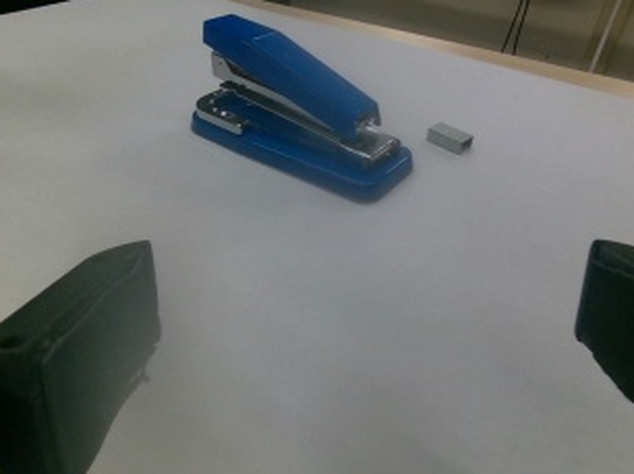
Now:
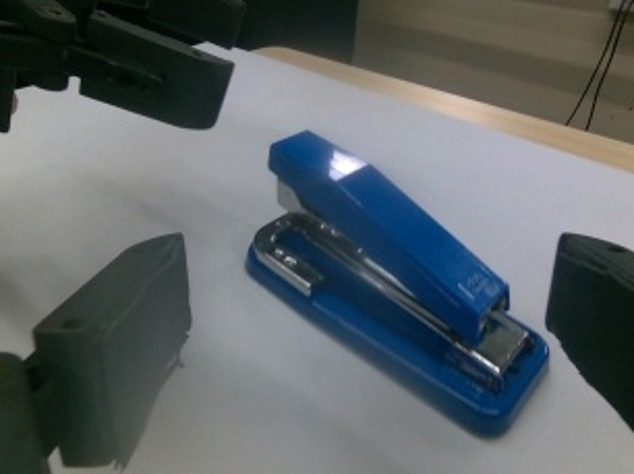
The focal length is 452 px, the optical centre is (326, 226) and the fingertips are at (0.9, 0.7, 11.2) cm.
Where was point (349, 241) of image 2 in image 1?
[267, 91]
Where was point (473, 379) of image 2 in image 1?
[354, 166]
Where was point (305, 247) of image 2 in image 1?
[237, 103]
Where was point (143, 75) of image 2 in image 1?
out of view
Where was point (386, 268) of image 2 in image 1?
[289, 98]
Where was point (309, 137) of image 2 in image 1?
[235, 18]
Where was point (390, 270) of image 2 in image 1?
[292, 99]
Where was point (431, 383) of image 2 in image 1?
[326, 173]
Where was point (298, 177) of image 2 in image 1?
[226, 45]
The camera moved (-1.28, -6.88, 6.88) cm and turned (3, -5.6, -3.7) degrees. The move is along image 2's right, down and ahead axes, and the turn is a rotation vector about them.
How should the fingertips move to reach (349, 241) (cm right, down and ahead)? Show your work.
Match in image 1: (267, 91)
Lens distortion: small
With the camera's turn undone = (267, 91) rotated by (-3, 5.6, 3.7) degrees = (320, 115)
Shift in y = 115 - 241 = -126 px
Pixels from centre = 115 - 226 = -111 px
Depth = (focal length * move down - pixels from centre * move ahead) / shift = (452 * (-6.88) - (-111) * 6.88) / (-126) = (-3109.76 - (-763.68)) / (-126) = -2346.08 / (-126) = 18.6 cm
Right of the camera = (x - centre x) * depth / focal length = (349 - 326) * 18.6 / 452 = 0.9 cm
Down from the camera = (y - centre y) * depth / focal length = (241 - 226) * 18.6 / 452 = 0.6 cm
Offset = (right, down, depth) - fingertips = (0.9, 0.6, 18.6) - (0.9, 0.7, 11.2) = (0.0, -0.1, 7.4) cm
Would the fingertips close on that exact spot? no
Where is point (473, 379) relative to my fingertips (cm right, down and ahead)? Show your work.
Match in image 1: (354, 166)
Lens distortion: small
With the camera's turn undone = (354, 166) rotated by (-3, 5.6, 3.7) degrees = (402, 193)
Shift in y = 193 - 379 = -186 px
Pixels from centre = 193 - 226 = -33 px
Depth = (focal length * move down - pixels from centre * move ahead) / shift = (452 * (-6.88) - (-33) * 6.88) / (-186) = (-3109.76 - (-227.04)) / (-186) = -2882.72 / (-186) = 15.5 cm
Right of the camera = (x - centre x) * depth / focal length = (473 - 326) * 15.5 / 452 = 5.0 cm
Down from the camera = (y - centre y) * depth / focal length = (379 - 226) * 15.5 / 452 = 5.2 cm
Offset = (right, down, depth) - fingertips = (5.0, 5.2, 15.5) - (0.9, 0.7, 11.2) = (4.1, 4.5, 4.3) cm
Would the fingertips close on that exact spot? no
